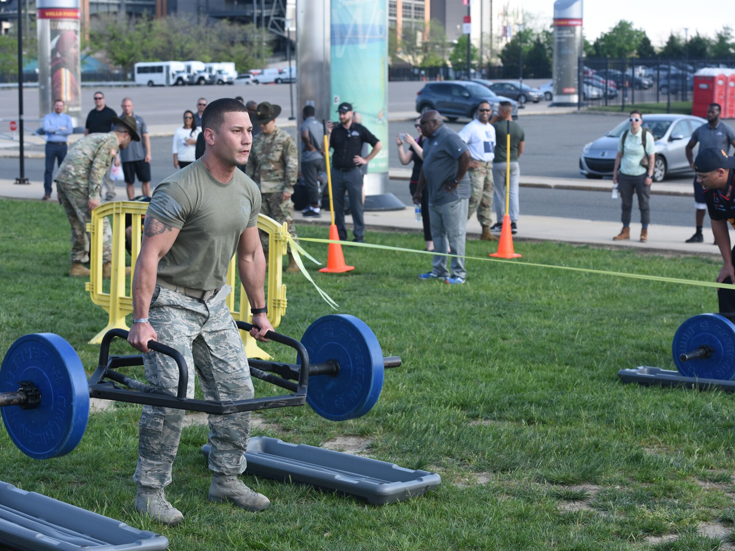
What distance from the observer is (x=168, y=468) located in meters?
4.70

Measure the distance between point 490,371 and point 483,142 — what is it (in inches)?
273

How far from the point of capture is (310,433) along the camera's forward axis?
6.09 m

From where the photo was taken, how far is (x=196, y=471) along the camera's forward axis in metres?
5.39

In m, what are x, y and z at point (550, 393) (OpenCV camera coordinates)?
(1.29, 0.83, 6.80)

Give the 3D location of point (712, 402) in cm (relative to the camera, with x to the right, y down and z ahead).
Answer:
(234, 86, 657)

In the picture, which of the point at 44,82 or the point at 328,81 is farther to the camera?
the point at 44,82

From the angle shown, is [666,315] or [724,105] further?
[724,105]

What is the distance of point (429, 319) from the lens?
9246mm

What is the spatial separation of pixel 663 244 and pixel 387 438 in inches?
361

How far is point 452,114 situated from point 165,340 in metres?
38.6

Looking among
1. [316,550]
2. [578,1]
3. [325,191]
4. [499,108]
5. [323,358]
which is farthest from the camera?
[578,1]

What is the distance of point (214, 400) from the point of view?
466 centimetres

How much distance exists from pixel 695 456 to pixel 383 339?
3368mm

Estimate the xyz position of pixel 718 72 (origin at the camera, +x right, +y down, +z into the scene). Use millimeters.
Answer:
(13927, -8058, 38457)

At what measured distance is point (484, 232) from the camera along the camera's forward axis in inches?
563

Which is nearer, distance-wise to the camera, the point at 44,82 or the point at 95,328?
the point at 95,328

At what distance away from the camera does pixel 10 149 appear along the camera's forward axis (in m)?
33.0

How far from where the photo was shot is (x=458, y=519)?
4.67m

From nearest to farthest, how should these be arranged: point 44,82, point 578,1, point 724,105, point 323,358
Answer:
point 323,358
point 44,82
point 724,105
point 578,1

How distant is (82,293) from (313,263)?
11.0ft

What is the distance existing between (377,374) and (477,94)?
125 ft

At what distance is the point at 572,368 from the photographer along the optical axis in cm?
753
